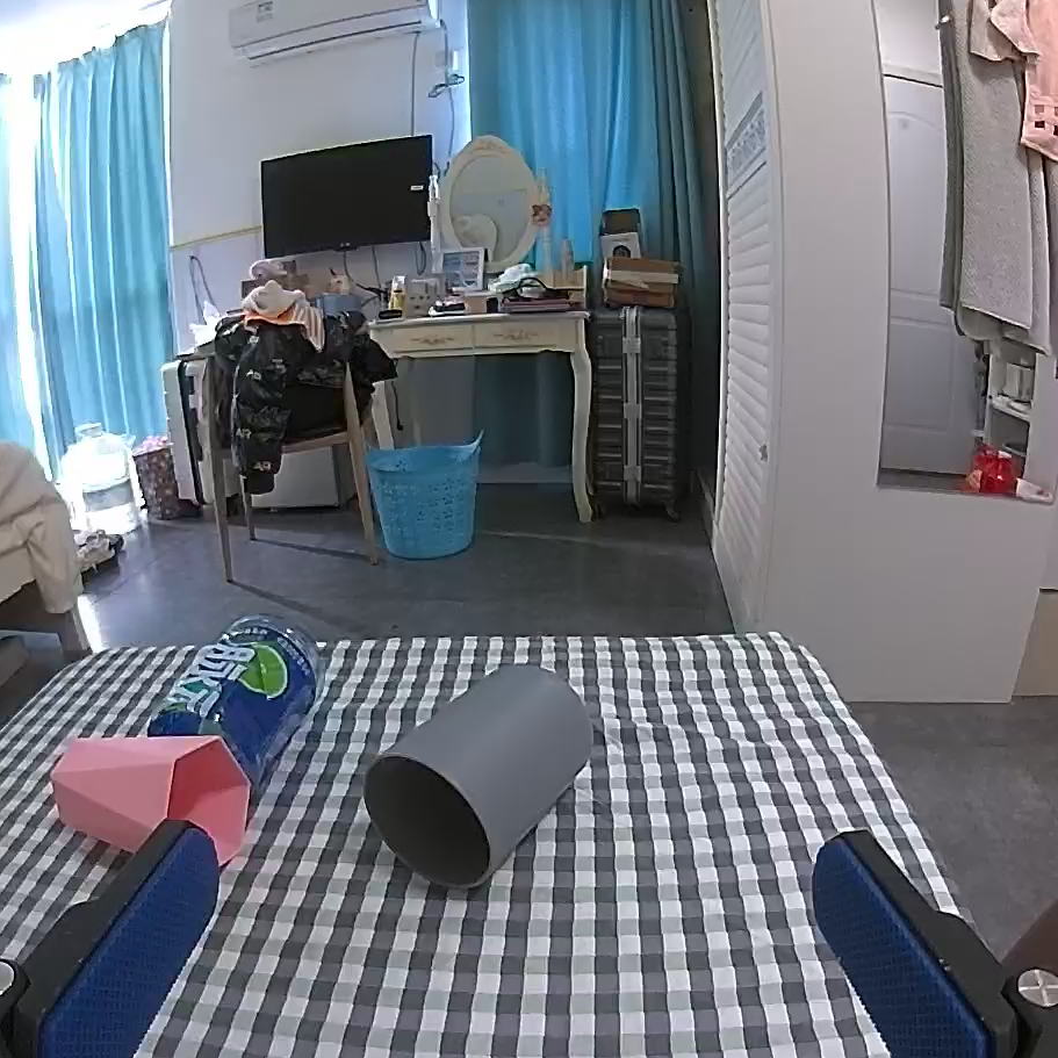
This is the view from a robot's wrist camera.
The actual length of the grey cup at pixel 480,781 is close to 4.6 in.
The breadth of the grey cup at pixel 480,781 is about 2.7 in.
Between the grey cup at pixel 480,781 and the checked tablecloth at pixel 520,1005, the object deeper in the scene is the grey cup.
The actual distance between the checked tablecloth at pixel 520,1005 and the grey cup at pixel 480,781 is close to 3.7 in.
